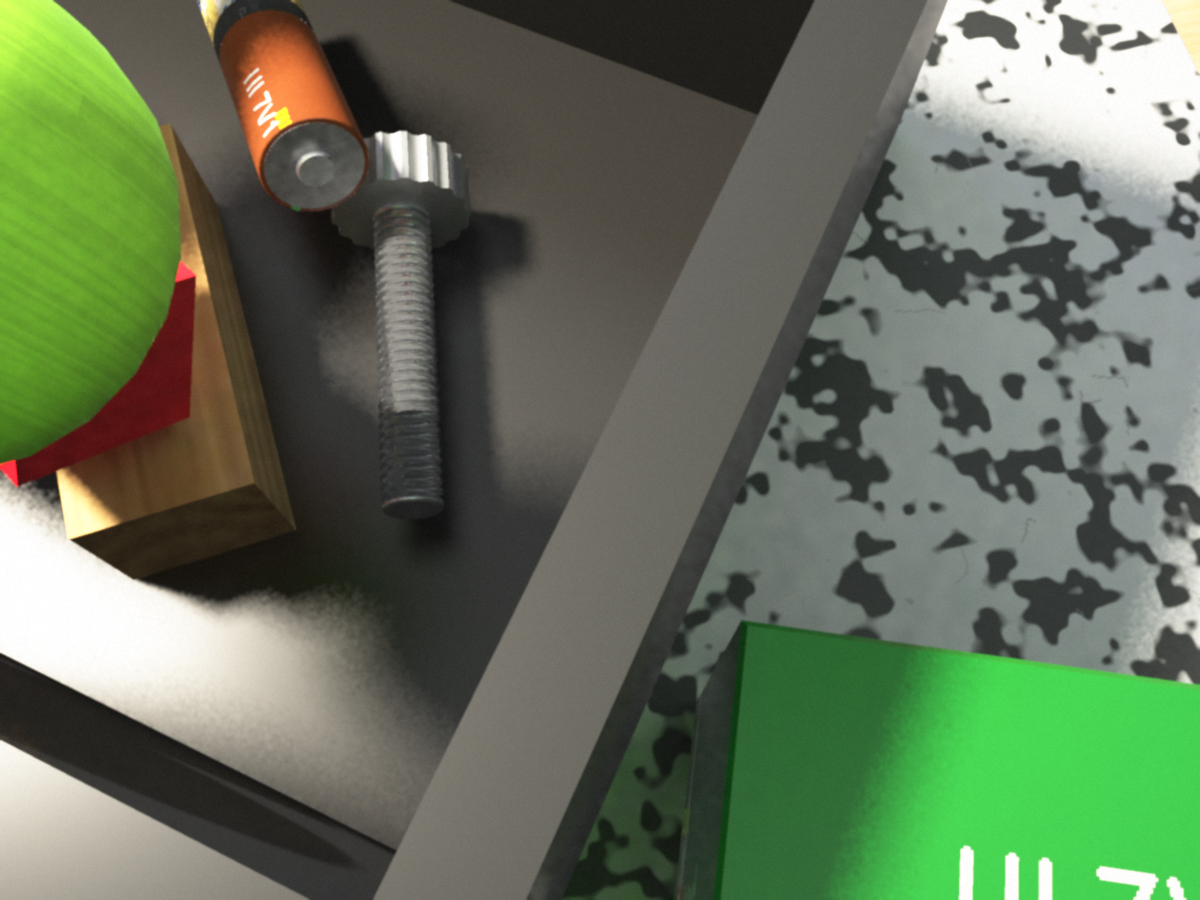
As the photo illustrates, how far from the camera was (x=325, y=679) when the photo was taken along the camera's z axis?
21.5 cm

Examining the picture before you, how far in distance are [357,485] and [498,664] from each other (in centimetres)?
13.6

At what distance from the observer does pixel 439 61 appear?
0.266 metres

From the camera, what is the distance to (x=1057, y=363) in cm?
24.2

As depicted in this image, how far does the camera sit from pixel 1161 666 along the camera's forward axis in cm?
21.9

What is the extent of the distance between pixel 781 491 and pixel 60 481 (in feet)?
0.449

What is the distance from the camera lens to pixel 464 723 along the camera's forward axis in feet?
0.320

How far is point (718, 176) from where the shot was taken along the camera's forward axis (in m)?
0.255

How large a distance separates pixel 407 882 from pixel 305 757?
12.5 cm

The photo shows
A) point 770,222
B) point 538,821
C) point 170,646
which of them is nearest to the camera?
point 538,821

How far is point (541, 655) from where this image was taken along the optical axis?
0.100 meters

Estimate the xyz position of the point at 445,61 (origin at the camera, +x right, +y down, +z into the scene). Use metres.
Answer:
(-0.037, -0.092, 0.266)

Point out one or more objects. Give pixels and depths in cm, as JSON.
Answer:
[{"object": "bolt", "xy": [403, 225], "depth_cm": 22.8}]

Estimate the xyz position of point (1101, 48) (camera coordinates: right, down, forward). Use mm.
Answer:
(121, -97, 271)

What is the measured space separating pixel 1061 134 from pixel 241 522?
203 millimetres

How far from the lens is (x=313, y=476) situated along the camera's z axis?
0.230 meters

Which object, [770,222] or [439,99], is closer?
[770,222]
